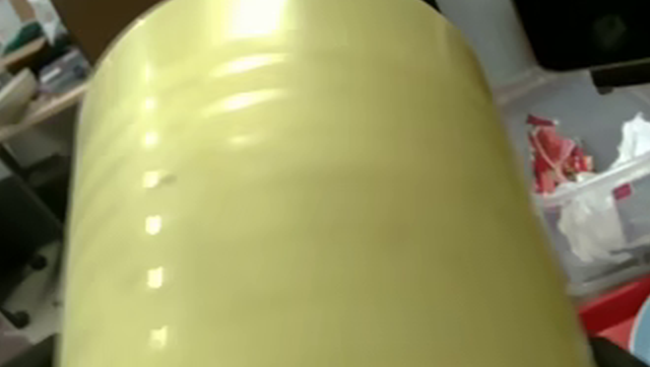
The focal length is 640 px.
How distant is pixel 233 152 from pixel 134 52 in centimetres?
3.0

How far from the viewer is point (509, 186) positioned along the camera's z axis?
89 millimetres

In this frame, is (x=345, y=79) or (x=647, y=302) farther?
(x=647, y=302)

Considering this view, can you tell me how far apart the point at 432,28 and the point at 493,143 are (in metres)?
0.020

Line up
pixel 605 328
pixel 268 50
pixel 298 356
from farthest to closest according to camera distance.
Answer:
pixel 605 328, pixel 268 50, pixel 298 356

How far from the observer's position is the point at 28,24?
90.79 inches

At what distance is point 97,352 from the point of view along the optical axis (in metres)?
0.073

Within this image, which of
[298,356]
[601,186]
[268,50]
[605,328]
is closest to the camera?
[298,356]

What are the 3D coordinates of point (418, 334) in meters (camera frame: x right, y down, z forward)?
(0.010, 0.016, 0.068)

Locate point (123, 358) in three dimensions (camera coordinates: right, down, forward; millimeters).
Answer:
(-22, 18, 70)

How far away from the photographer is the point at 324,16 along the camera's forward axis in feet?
0.294

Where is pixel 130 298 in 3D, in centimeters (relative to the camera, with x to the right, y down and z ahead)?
(-2.2, 1.3, 7.3)

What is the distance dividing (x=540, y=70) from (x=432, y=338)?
12.8cm

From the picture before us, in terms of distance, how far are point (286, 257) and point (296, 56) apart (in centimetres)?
2.9

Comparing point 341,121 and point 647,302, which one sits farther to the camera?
point 647,302

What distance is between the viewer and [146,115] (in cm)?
8.5

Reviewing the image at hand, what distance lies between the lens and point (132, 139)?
85mm

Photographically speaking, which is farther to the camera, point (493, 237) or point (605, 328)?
point (605, 328)

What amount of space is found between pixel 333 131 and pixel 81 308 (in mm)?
37

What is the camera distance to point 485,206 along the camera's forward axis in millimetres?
82

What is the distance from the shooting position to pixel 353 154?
0.078 m

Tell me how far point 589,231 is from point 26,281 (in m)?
2.404

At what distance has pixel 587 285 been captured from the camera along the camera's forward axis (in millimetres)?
487
